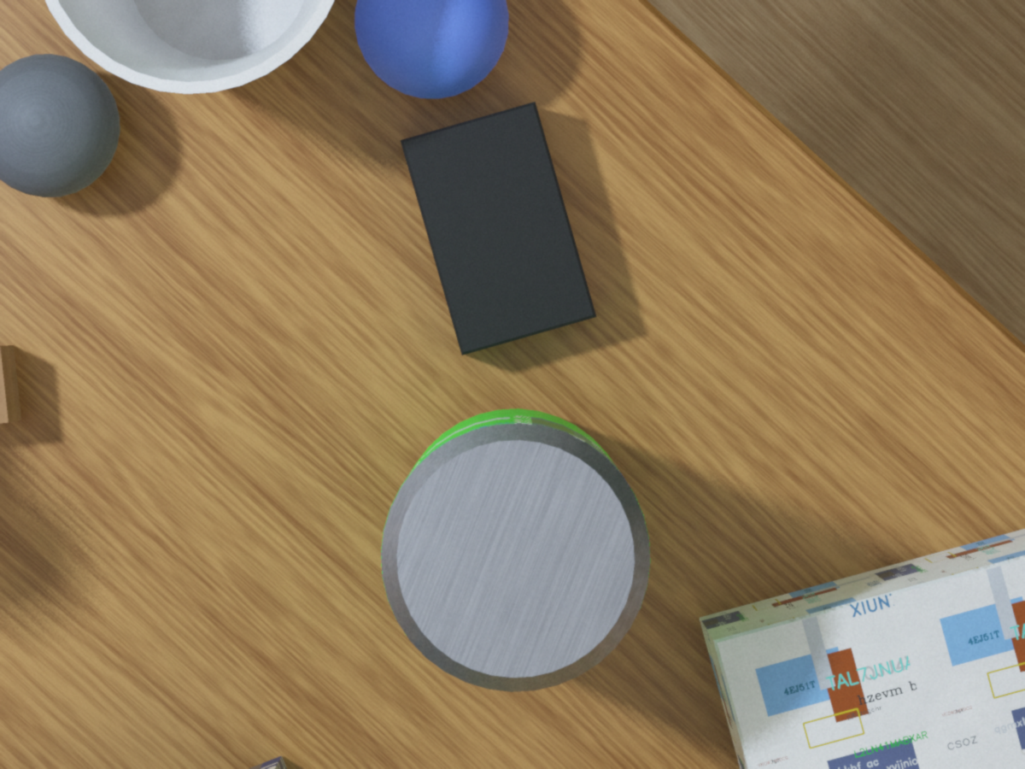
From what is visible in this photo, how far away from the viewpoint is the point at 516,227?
801 millimetres

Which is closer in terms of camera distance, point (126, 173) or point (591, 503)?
point (591, 503)

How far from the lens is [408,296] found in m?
0.82

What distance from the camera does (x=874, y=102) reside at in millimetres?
1727

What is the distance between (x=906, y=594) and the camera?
2.506 feet

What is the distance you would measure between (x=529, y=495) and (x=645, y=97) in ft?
0.54

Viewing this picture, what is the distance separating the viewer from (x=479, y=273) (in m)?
0.80

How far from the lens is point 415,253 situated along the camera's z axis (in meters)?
0.82

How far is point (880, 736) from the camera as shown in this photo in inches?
30.10

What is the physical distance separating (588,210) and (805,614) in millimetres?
136

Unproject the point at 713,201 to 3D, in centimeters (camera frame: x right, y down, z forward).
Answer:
(5.7, -5.2, 82.1)

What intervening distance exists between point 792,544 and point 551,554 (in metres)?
0.14

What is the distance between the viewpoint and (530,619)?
70.2cm

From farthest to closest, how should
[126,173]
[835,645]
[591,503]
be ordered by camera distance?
1. [126,173]
2. [835,645]
3. [591,503]

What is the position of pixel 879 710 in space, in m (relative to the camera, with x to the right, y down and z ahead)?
(0.097, 0.087, 0.764)

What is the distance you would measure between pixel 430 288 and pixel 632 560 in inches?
5.87

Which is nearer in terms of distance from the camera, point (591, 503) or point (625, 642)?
point (591, 503)
